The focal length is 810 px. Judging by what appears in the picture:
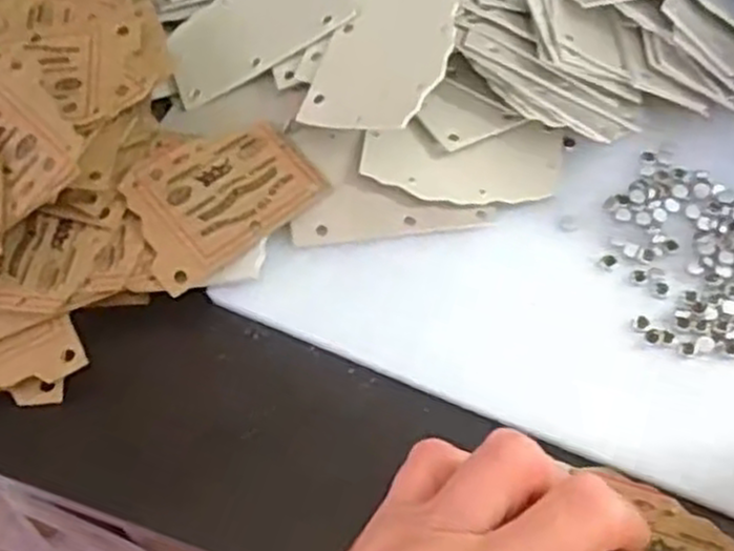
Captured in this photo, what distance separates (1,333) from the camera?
30.0cm

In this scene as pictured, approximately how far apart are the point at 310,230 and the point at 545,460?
139mm

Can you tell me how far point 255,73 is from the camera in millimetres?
360

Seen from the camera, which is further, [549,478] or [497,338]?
[497,338]

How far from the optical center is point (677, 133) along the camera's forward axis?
0.359 m

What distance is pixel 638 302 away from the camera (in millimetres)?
316

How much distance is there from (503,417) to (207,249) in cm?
13.1

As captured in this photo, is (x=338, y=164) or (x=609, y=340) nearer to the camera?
(x=609, y=340)

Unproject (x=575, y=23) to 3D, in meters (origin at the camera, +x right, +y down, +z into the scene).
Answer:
(0.089, -0.107, 0.349)

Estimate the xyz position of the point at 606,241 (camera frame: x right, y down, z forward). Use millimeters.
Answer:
(99, -14, 331)

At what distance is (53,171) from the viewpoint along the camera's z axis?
312 millimetres

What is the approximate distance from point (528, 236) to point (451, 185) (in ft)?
0.126

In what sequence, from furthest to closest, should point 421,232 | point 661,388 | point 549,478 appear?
point 421,232
point 661,388
point 549,478

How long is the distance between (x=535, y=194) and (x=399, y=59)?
0.079 meters

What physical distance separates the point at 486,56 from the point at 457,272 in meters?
0.095

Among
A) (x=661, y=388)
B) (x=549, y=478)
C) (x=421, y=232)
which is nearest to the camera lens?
(x=549, y=478)

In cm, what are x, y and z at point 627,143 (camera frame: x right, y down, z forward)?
(11.5, -5.8, 35.6)

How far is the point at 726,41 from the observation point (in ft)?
1.152

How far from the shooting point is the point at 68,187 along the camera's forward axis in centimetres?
31.3

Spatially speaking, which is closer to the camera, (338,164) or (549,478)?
(549,478)

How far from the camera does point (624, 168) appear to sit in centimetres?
34.8

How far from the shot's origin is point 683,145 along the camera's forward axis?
357mm

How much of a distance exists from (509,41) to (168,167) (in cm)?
15.2
